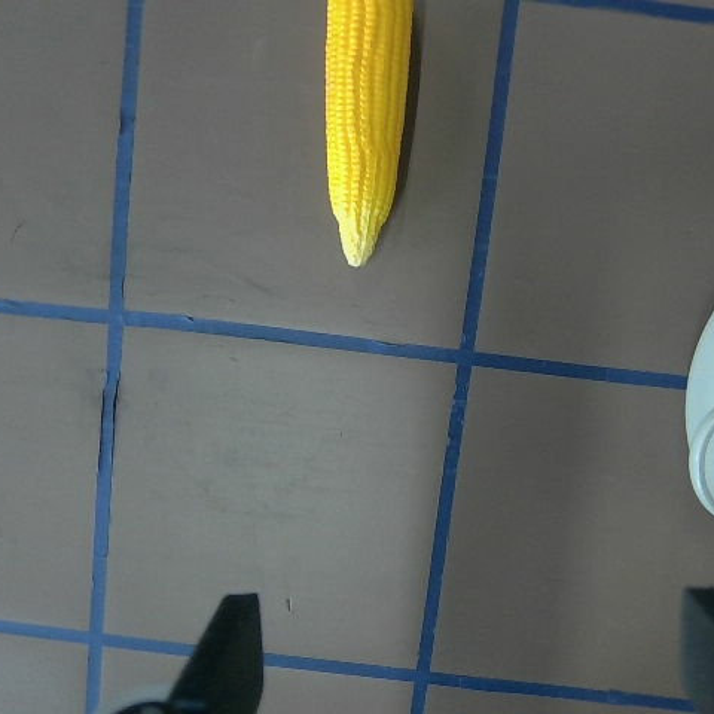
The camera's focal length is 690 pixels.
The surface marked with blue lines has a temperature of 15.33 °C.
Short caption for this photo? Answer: Robot gripper above a blue-lined grid surface
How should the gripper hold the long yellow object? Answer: Gently across its narrow width
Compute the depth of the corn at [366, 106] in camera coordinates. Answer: 40.7 centimetres, roughly.
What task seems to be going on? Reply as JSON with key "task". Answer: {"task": "tabletop object manipulation"}
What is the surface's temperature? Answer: The surface's temperature is 15.33 °C.
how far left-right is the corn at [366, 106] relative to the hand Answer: Roughly 3.9 centimetres left.
